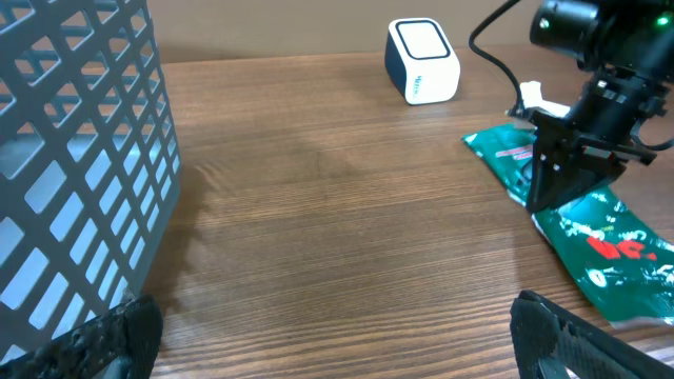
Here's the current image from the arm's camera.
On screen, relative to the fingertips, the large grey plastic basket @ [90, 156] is higher.
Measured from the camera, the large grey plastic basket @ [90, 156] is 7.6 inches away.
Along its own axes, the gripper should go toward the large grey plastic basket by 5.6 inches left and 0.2 inches up.
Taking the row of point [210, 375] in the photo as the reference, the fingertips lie above it.
